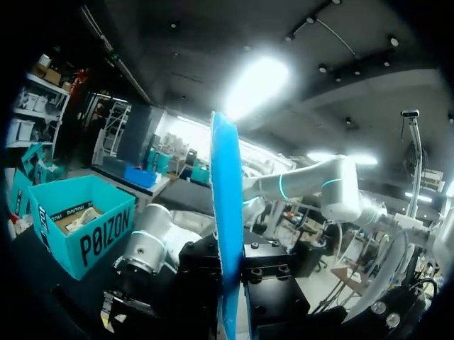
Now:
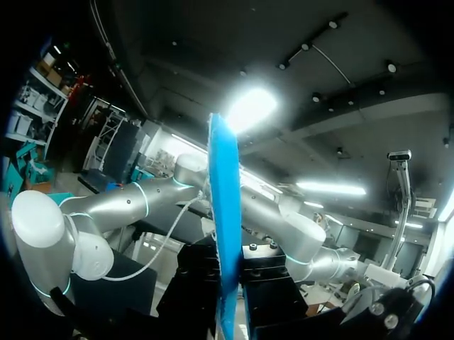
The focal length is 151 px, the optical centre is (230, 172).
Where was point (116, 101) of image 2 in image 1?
[117, 93]
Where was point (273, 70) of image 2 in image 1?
[279, 43]
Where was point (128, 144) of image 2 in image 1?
[142, 126]
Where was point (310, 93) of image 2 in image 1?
[317, 65]
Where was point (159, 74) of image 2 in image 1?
[159, 59]
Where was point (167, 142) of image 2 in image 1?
[174, 125]
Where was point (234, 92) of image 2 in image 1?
[240, 67]
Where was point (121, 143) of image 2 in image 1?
[134, 127]
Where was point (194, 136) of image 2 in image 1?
[201, 116]
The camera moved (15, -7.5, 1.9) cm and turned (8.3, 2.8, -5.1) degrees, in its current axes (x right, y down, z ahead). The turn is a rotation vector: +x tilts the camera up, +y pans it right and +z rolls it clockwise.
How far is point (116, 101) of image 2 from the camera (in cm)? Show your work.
Match in image 1: (117, 93)
Lens distortion: too large to triangulate
Estimated depth ≈ 329.5 cm
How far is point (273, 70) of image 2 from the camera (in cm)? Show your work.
Match in image 1: (279, 43)
Lens distortion: too large to triangulate
Estimated depth ≈ 175.9 cm
